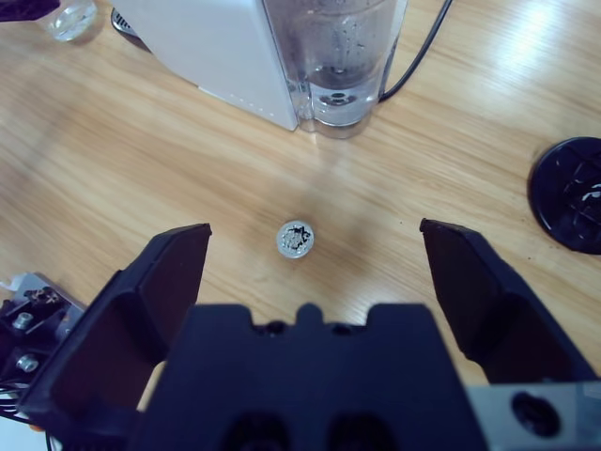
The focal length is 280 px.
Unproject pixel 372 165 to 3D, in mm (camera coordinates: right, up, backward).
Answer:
(64, 74, -281)

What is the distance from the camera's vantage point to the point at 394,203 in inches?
10.78

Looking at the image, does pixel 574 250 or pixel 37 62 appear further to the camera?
pixel 37 62

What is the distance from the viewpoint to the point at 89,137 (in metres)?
0.321

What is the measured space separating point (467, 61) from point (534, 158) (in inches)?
4.71

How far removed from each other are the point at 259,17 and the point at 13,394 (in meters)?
0.384

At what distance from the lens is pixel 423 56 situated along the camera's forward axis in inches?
11.28

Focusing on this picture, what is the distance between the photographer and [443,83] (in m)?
0.284

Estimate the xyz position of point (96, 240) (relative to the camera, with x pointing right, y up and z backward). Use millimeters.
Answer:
(-231, -1, -303)

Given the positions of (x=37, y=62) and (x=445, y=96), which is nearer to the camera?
(x=445, y=96)

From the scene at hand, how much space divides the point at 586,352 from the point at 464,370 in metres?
0.115

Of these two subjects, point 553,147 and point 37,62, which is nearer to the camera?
point 553,147

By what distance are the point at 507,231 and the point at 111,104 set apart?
1.472ft

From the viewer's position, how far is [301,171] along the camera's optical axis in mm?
288

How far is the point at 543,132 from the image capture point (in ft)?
0.875

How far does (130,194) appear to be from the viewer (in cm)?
30.6

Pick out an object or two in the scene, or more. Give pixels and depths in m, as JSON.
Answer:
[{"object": "black stand", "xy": [569, 194], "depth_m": 0.247}, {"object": "small silver capsule", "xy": [294, 240], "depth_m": 0.256}]

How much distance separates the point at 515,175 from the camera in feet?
0.869
